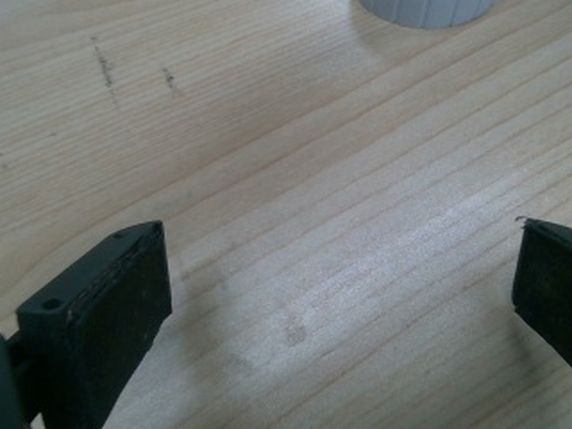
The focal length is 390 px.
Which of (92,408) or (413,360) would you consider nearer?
(92,408)

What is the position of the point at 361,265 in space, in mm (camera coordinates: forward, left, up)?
(108, -21, -14)

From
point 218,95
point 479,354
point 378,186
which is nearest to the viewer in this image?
point 479,354

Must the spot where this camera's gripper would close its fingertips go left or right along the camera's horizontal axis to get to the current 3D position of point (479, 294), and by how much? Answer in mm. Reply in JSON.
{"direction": "right", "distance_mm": 38}

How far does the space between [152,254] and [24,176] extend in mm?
81

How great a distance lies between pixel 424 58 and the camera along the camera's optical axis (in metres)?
0.136

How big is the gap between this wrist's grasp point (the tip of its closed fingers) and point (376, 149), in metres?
0.034

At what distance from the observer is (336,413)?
0.308ft

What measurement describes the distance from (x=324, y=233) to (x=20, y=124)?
0.118m

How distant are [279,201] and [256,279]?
25 millimetres

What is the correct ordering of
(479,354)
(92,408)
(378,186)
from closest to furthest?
1. (92,408)
2. (479,354)
3. (378,186)

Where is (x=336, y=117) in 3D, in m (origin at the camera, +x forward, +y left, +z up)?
(0.130, -0.017, 0.033)

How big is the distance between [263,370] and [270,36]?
118 mm

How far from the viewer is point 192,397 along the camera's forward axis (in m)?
0.099

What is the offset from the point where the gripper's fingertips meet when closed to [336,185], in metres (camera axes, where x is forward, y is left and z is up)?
(0.006, -0.002, 0.017)

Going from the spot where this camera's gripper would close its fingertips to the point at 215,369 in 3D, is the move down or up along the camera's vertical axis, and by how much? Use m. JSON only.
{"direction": "down", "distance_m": 0.033}

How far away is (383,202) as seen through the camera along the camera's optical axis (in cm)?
11.5

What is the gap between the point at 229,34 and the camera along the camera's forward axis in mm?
151

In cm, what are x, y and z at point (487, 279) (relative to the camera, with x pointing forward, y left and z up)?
(10.3, -5.5, -1.8)

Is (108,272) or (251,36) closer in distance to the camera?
(108,272)

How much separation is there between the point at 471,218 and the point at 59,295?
102mm

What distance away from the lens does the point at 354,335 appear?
101 millimetres

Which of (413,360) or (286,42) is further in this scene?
(286,42)

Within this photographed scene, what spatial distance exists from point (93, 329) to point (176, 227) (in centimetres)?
5.7

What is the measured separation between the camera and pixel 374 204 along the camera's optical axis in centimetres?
11.5

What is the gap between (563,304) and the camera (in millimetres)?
73

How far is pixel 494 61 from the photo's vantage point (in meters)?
0.132
